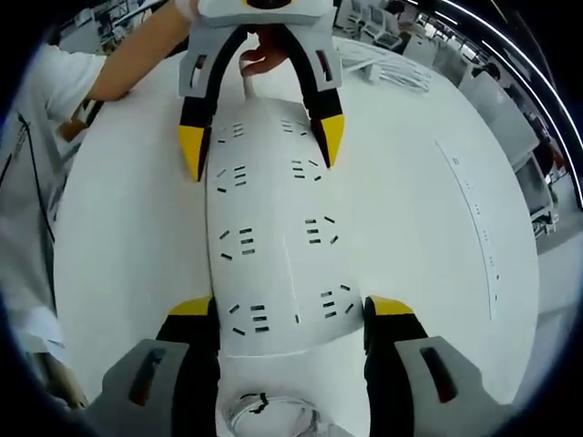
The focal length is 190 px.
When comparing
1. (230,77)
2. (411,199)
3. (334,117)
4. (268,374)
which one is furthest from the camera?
(230,77)

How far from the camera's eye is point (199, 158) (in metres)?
0.134

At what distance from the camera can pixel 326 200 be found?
130 millimetres

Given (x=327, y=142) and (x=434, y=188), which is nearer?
(x=327, y=142)

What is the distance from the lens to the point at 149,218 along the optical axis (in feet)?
0.445

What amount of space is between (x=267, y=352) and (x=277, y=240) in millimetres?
66

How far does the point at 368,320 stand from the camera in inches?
3.40

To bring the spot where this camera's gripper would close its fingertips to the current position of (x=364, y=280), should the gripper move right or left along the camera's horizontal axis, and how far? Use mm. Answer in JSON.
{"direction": "right", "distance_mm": 47}

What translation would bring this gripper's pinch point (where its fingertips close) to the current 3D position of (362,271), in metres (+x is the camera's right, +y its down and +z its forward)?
(0.045, -0.013, 0.014)

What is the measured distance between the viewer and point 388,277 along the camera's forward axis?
142 mm

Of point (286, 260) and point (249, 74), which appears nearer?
point (286, 260)

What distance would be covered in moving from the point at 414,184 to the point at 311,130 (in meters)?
0.129

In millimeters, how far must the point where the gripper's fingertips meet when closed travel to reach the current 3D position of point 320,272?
31

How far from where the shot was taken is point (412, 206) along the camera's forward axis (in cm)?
16.9

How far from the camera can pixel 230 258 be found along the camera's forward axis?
110mm

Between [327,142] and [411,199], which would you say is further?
[411,199]

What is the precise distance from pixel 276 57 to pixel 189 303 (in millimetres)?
197

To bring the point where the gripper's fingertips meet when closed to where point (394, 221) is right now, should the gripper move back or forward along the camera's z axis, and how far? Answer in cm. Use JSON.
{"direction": "forward", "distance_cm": 3.3}

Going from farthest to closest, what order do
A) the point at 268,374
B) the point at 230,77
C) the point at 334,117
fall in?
1. the point at 230,77
2. the point at 334,117
3. the point at 268,374

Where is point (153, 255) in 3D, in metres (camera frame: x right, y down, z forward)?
(-0.112, 0.031, 0.126)

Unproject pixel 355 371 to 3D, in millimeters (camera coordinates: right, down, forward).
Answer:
(52, 124, 111)

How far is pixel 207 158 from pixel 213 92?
5.5 centimetres

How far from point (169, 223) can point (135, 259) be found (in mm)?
48

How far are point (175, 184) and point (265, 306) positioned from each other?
131 millimetres

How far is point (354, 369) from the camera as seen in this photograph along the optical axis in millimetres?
112

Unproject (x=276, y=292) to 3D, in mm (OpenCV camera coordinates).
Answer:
(-8, 41, 100)

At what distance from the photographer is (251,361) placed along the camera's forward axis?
109 mm
